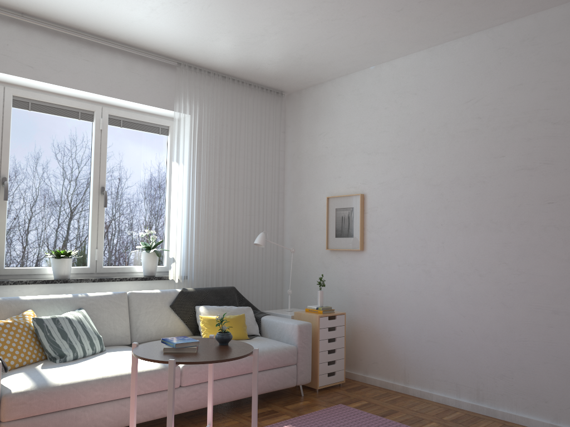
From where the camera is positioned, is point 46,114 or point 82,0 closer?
point 82,0

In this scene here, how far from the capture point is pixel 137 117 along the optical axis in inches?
178

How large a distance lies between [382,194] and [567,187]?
152 centimetres

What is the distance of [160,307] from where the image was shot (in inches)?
156

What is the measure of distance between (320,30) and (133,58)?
1652mm

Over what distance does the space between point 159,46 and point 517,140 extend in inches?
117

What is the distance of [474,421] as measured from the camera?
137 inches

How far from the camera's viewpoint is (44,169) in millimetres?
4014

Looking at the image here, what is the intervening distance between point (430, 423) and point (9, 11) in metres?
4.23

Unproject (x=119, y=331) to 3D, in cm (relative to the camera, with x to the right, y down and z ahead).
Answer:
(-124, 82, 371)

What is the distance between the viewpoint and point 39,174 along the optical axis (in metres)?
3.99

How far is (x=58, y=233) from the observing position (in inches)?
160

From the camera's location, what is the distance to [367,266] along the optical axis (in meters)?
4.52

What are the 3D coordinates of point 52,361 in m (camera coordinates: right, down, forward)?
(-1.45, 0.87, 3.09)

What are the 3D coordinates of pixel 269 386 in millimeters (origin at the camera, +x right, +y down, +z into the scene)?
(-115, 1243, 3722)

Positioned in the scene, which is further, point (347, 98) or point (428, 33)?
point (347, 98)

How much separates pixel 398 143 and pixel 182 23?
2.04 metres

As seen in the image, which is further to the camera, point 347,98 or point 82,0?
point 347,98

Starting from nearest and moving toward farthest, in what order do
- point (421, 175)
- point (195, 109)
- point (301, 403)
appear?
1. point (301, 403)
2. point (421, 175)
3. point (195, 109)

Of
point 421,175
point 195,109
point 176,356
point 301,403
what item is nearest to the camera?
point 176,356

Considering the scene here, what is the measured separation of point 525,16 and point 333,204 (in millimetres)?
2210

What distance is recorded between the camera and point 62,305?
349 centimetres

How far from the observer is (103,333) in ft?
11.9
